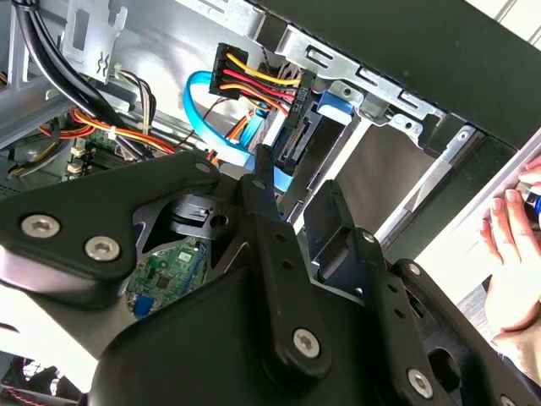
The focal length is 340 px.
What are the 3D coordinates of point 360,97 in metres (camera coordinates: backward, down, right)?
(-0.156, -0.048, 0.042)

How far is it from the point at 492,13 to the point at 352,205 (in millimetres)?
197

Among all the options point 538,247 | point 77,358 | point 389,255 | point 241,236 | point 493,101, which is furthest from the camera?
point 538,247

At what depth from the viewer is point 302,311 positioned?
0.234ft

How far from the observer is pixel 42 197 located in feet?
0.233

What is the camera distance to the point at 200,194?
0.106 metres

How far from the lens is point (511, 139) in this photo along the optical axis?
150mm

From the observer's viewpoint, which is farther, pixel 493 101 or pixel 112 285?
pixel 493 101

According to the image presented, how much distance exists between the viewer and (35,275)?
0.061 meters

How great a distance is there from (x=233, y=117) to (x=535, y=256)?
35.4 centimetres

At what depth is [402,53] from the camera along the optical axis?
13.2 cm

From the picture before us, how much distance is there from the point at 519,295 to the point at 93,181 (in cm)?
53.1

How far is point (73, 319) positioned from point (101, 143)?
0.982 ft

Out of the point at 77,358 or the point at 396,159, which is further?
the point at 396,159

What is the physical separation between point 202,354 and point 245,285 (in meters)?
0.022

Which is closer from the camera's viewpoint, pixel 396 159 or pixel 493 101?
pixel 493 101

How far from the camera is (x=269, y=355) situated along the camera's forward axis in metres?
0.063

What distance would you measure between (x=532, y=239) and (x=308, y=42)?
1.170ft

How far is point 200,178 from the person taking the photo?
0.105 m

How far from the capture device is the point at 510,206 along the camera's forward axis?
1.166ft

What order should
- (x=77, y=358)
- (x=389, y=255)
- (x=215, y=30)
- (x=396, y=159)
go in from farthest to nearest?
(x=215, y=30), (x=396, y=159), (x=389, y=255), (x=77, y=358)

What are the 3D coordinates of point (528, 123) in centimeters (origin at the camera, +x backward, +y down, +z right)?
(-14.5, -3.4, 11.4)

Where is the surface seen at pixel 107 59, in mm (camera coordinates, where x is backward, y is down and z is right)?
(-242, -103, -118)
